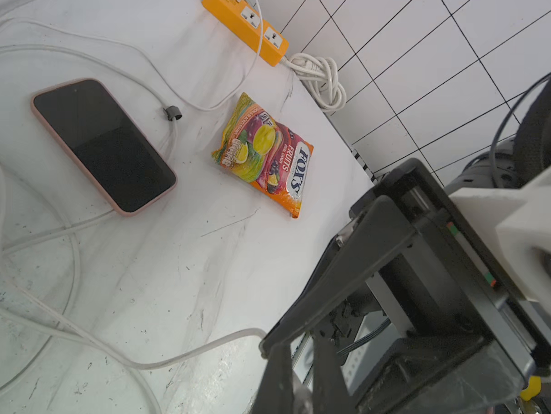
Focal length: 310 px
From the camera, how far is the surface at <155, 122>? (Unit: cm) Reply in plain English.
It's roughly 38.8 cm from the lens.
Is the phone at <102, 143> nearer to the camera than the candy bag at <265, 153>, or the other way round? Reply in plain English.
The phone.
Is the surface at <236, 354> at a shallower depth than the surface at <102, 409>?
no
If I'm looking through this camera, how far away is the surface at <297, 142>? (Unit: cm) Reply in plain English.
Roughly 48.8 cm from the viewpoint.
